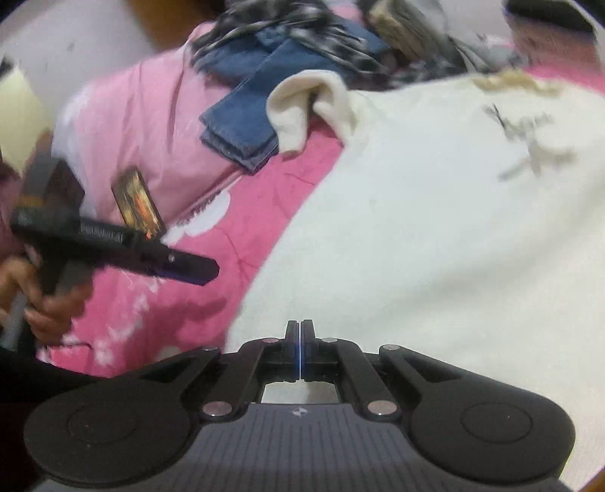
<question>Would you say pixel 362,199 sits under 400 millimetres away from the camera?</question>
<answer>Yes</answer>
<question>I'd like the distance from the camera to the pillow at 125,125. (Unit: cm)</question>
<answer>45.4</answer>
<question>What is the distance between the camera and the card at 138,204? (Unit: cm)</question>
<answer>45.9</answer>
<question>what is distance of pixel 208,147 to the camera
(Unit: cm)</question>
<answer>45.4</answer>
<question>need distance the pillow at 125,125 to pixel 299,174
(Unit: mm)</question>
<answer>407</answer>
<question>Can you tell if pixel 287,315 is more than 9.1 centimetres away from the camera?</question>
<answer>Yes</answer>
